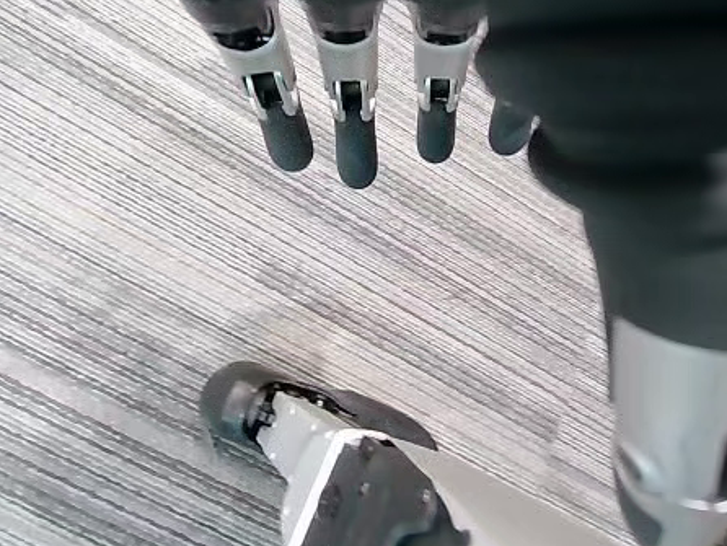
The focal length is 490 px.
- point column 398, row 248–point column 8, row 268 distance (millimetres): 306
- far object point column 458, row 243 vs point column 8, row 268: point column 458, row 243
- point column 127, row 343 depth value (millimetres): 398
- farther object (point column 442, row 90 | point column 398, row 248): point column 398, row 248
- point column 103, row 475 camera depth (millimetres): 379
